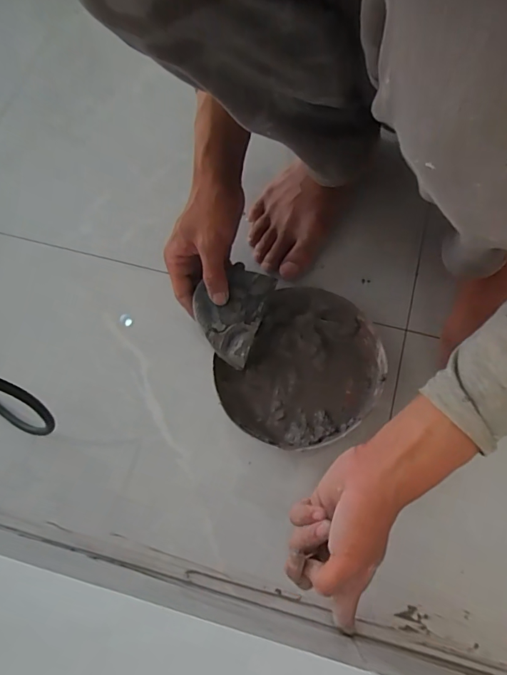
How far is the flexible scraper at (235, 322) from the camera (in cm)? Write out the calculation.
Edge pixels: (267, 274), (231, 366)
True size: about 10.0 cm
Size in pixels = sqrt((267 - 231)^2 + (366 - 274)^2) = 99 px
Focal length: about 440 px
Distance = focal length * true size / size in pixels = 440 * 10.0 / 99 = 44.4 cm
